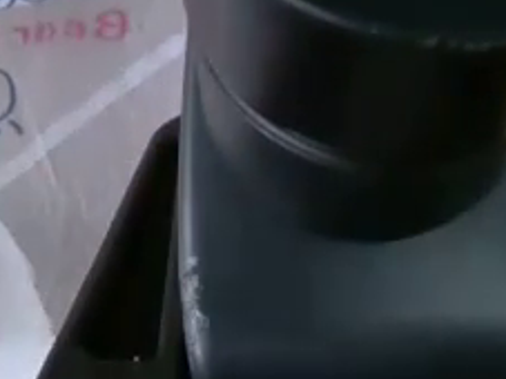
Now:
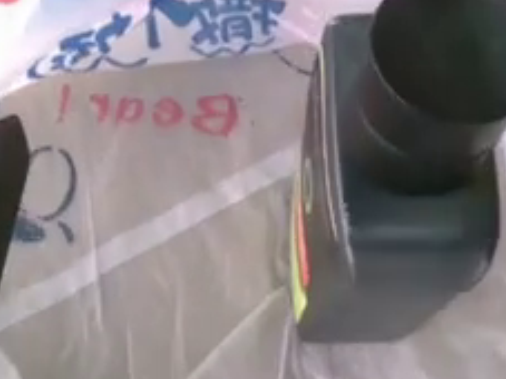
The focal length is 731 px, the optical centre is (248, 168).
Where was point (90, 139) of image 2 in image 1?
[19, 58]
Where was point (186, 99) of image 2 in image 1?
[86, 17]
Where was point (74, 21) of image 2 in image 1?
out of view
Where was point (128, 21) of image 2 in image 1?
out of view
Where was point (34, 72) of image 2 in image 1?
out of view
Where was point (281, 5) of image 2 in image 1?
out of view
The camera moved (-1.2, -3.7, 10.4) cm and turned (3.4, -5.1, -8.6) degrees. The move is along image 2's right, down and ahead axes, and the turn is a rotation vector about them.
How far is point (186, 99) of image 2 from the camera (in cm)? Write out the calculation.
Match in image 1: (86, 17)
Lens distortion: small
Corrected for the turn = (86, 17) rotated by (-3.4, 5.1, 8.6) degrees = (175, 46)
Shift in y = 46 - 99 = -53 px
Pixels from centre = 46 - 168 = -122 px
Depth = (focal length * move down - pixels from centre * move ahead) / shift = (731 * (-3.7) - (-122) * 10.4) / (-53) = (-2704.7 - (-1268.8)) / (-53) = -1435.9 / (-53) = 27.1 cm
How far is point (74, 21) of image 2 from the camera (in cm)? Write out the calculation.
Match in image 1: out of view, so can't triangulate
Depth ~ 22.5 cm
